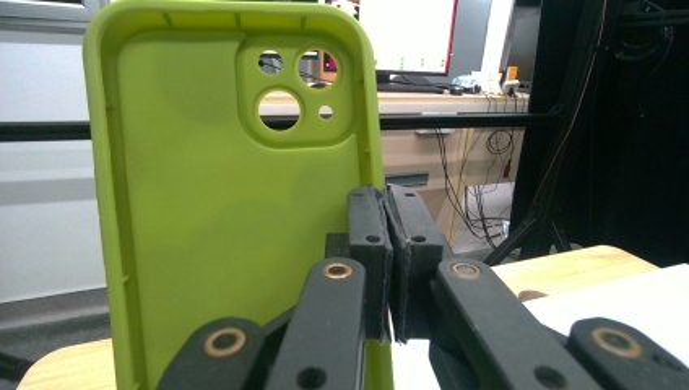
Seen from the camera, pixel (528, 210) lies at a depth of 4.7ft.
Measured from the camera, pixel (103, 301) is 4.2ft away.
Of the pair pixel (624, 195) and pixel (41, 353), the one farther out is pixel (624, 195).
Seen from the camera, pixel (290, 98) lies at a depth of 4.3ft.
